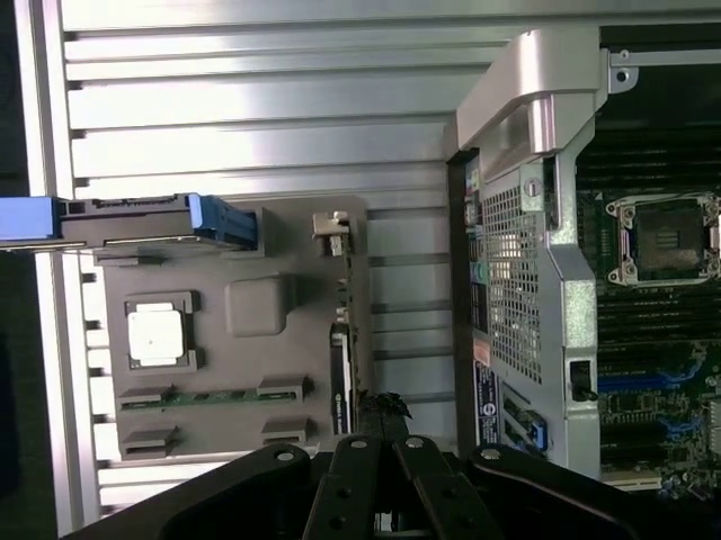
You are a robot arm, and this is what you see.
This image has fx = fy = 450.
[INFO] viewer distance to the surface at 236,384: 37 centimetres
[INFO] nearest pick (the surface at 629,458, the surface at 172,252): the surface at 172,252
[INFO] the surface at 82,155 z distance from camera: 37 centimetres
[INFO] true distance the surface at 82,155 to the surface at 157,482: 28 centimetres
